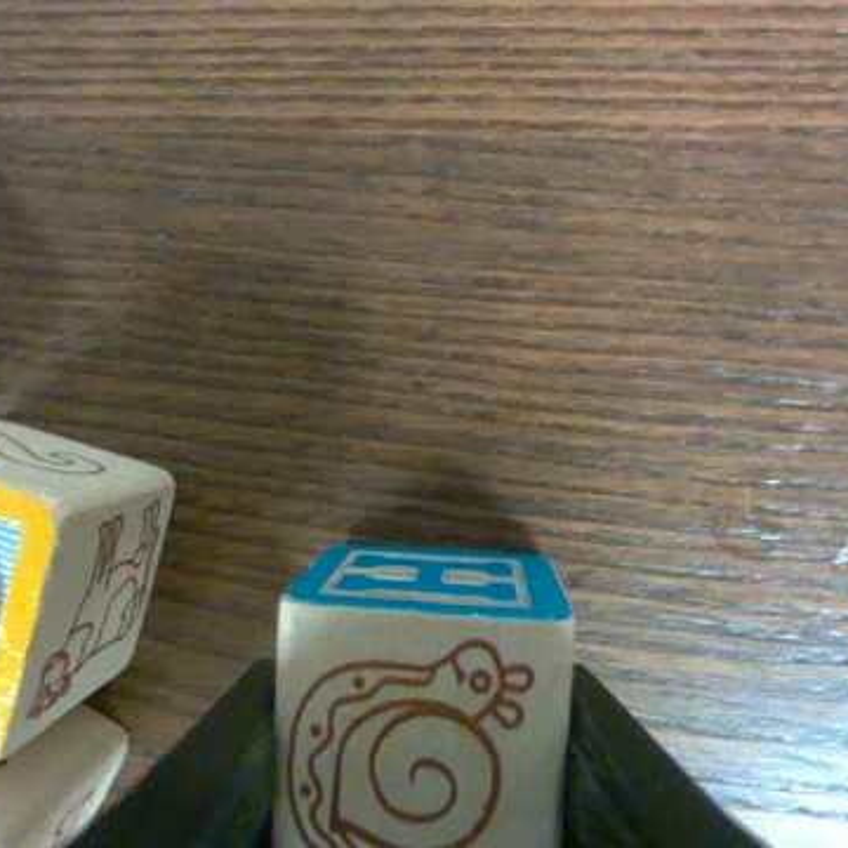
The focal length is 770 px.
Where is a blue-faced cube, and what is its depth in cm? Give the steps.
Position in the image: (425, 660)
Edge pixels: (276, 694), (568, 699)
Span in pixels = sqrt((568 - 276)**2 + (699 - 694)**2) = 292 px
Real span ~ 3.0 cm
Depth = focal length * real span / span in pixels = 770 * 3.0 / 292 = 7.9 cm
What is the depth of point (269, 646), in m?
0.111
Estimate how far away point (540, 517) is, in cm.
10.7
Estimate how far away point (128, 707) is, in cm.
11.4
